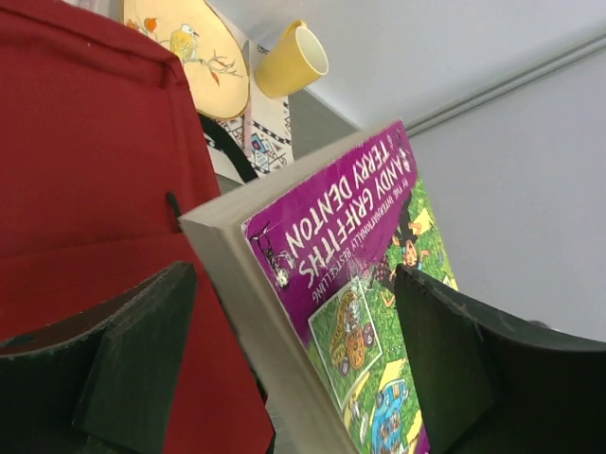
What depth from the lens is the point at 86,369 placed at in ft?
0.238

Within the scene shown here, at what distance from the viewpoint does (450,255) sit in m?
0.806

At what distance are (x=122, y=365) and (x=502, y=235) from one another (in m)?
0.797

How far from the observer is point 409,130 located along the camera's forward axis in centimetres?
93.2

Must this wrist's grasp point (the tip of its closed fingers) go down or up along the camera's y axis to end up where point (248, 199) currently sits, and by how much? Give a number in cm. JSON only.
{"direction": "up", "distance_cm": 2.9}

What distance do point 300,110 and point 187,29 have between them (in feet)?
0.841

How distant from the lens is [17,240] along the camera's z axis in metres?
0.227

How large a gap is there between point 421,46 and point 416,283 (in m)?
0.715

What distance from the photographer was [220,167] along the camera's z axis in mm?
487

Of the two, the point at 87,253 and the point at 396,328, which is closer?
the point at 396,328

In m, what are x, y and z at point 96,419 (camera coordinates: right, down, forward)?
(-0.043, 0.040, 0.076)

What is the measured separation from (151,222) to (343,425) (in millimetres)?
249

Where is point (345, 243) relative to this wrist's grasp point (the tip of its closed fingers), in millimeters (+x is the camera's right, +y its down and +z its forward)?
(20, -12, 1)

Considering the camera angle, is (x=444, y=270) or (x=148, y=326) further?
(x=444, y=270)

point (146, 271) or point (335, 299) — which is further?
point (146, 271)

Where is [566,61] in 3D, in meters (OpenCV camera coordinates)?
(0.527, -0.337, 0.737)

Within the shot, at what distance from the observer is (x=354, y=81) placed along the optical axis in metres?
0.780

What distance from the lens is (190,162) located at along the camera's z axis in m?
0.389

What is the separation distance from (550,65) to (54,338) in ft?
3.102

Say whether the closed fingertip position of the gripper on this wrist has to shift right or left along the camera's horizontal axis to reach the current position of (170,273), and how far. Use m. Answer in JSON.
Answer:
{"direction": "left", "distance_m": 0.043}

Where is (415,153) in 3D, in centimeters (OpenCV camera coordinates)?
(27.6, -18.7, 92.2)

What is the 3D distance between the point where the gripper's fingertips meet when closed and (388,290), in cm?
4.7

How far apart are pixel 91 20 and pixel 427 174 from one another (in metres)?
0.750

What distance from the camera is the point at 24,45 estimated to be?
10.51 inches

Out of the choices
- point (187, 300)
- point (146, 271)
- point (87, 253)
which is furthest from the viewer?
point (146, 271)

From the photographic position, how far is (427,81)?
2.615ft

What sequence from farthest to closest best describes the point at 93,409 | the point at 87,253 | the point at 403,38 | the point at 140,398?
the point at 403,38 → the point at 87,253 → the point at 140,398 → the point at 93,409
